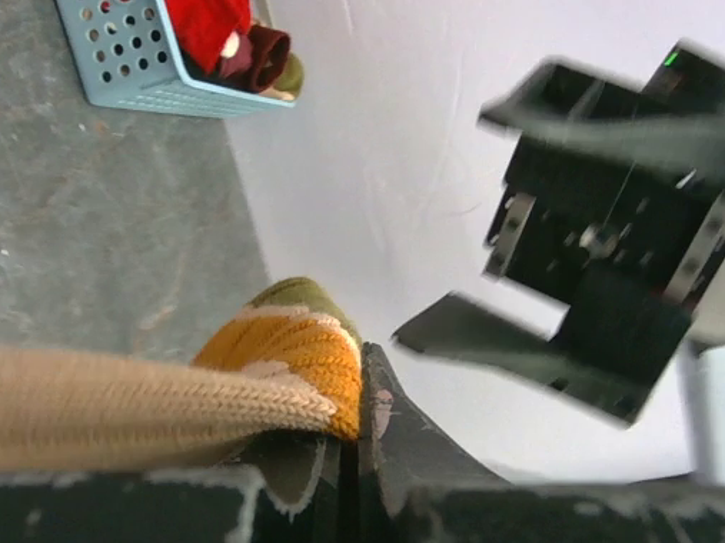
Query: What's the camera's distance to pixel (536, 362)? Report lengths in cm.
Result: That's 26.4 centimeters.
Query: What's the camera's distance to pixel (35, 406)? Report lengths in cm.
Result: That's 8.4 centimeters.
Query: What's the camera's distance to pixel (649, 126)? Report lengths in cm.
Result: That's 22.8 centimeters.
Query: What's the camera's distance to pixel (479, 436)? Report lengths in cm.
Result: That's 79.1 centimeters.
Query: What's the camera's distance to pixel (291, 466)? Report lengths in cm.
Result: That's 7.9 centimeters.
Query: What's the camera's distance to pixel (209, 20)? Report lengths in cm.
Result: That's 49.8 centimeters.
